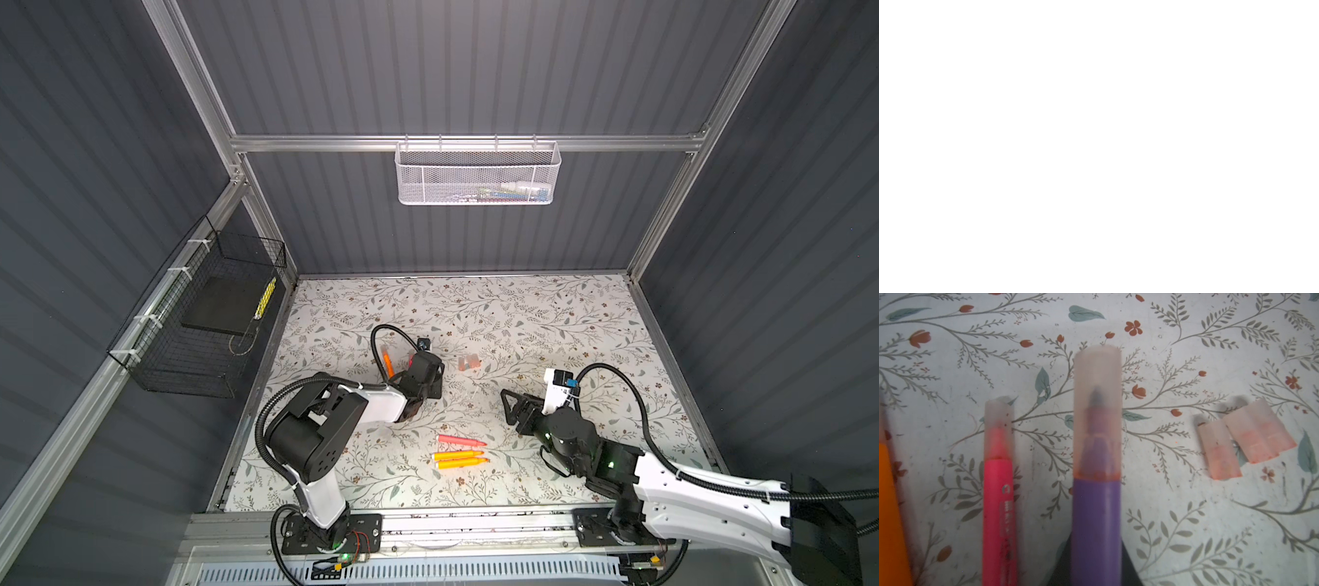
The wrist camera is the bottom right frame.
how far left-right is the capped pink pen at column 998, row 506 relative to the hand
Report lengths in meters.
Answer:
Compared with the fingertips, the capped pink pen at column 998, row 506 sits off to the side by 0.049 m left.
